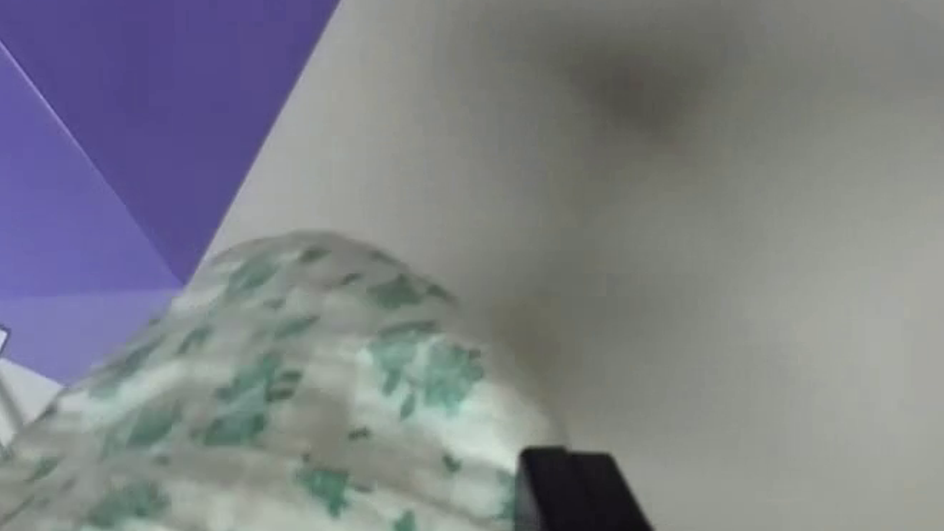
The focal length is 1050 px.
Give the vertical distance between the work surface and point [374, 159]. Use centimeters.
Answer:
0.0
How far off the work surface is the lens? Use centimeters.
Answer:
50.1
